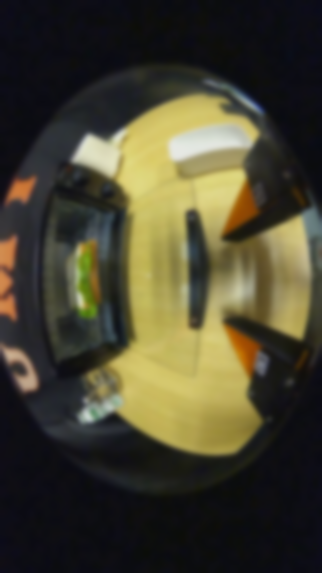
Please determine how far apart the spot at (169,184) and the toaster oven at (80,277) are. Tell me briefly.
My estimate is 220 millimeters.

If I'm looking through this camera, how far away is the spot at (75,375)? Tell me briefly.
Roughly 142 millimeters from the viewpoint.

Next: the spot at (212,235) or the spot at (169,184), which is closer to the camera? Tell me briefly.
the spot at (212,235)

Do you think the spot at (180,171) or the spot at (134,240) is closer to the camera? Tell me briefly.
The closer one is the spot at (180,171).

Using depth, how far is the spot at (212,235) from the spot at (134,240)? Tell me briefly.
Roughly 163 millimeters.

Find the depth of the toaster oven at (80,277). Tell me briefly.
About 179 millimeters.

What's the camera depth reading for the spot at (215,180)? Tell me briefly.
The spot at (215,180) sits about 164 millimeters away.

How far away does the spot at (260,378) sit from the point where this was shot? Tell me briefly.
57 millimeters from the camera.

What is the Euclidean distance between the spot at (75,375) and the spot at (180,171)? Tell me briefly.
About 361 millimeters.

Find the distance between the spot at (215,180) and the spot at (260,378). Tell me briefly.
Close to 236 millimeters.

